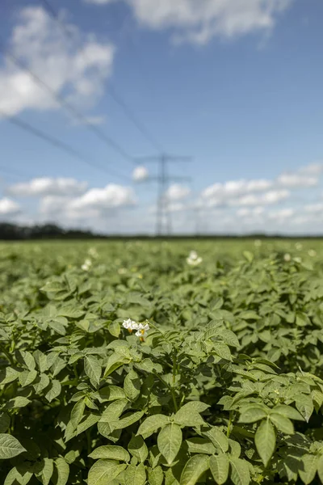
measured depth of the green leaf @ x=266, y=440: 74.4 cm.
the point at x=266, y=381 depth from viewpoint: 89.2 cm.
viewer distance to the point at x=181, y=373: 93.1 cm.
camera-to-point at x=225, y=337 distance: 92.6 cm.
lens-to-point at x=203, y=348 distance: 90.4 cm.
measured distance the point at x=181, y=373 to the green leaf @ x=266, y=440: 22.0 cm.
